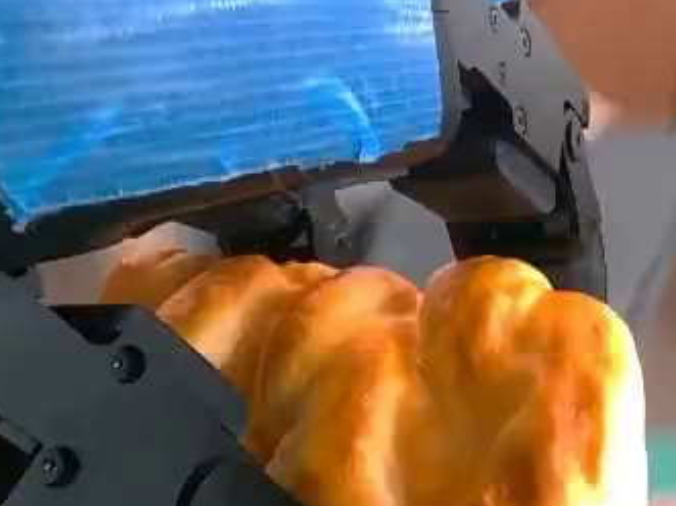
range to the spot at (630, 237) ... 99 centimeters
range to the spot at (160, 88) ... 7 centimeters
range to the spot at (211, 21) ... 7 centimeters
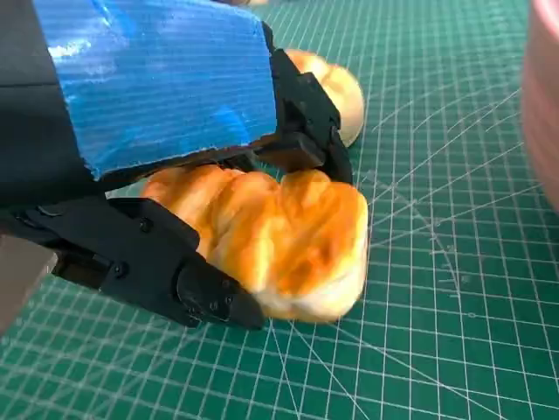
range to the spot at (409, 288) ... 15 centimeters
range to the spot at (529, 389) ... 12 centimeters
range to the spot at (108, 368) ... 15 centimeters
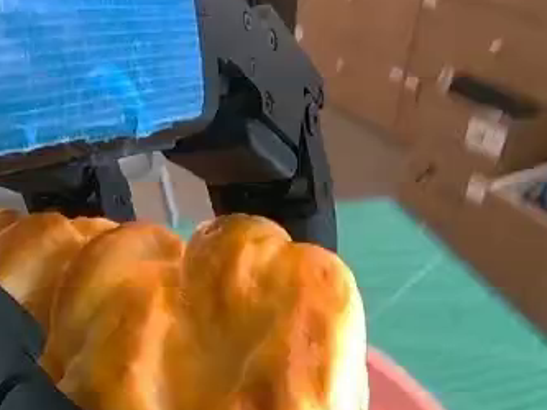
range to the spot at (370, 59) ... 239 centimeters
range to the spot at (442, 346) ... 40 centimeters
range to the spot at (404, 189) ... 199 centimeters
